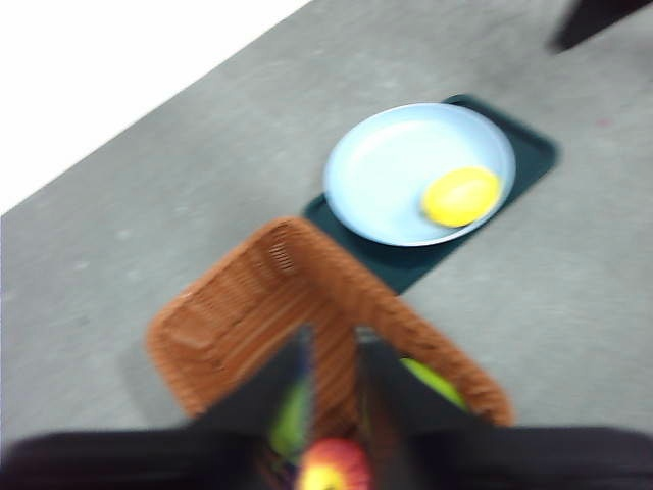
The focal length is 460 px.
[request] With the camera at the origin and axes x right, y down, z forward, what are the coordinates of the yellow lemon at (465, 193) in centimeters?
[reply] [13.2, -5.2, 46.6]
